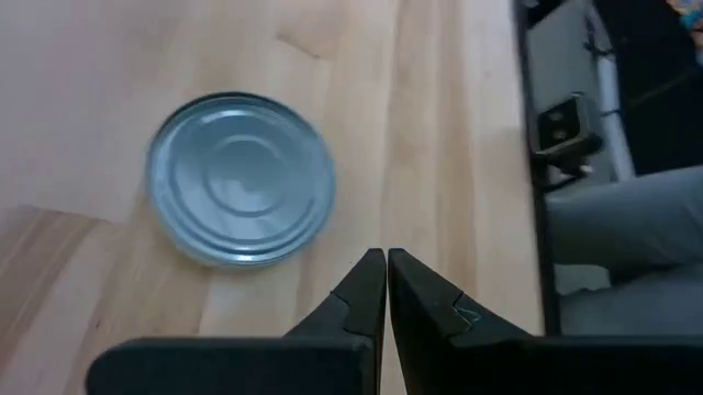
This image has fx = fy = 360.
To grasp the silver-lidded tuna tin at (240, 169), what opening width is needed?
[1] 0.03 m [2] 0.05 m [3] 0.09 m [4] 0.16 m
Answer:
[3]
